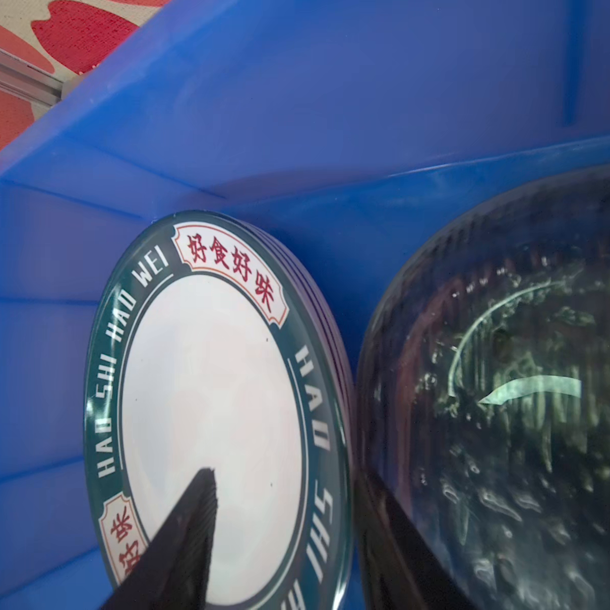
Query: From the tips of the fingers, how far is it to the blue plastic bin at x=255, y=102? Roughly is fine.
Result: About 103 millimetres
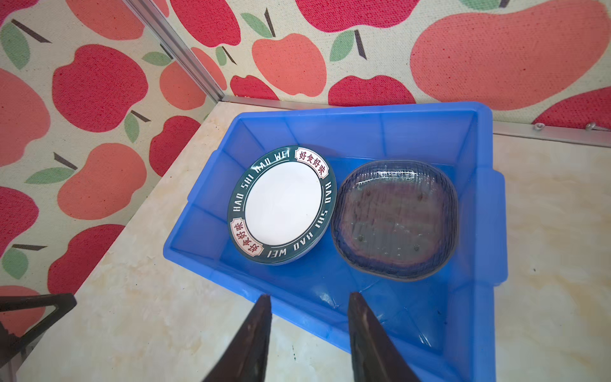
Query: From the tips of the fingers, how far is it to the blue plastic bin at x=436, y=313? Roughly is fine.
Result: About 210 millimetres
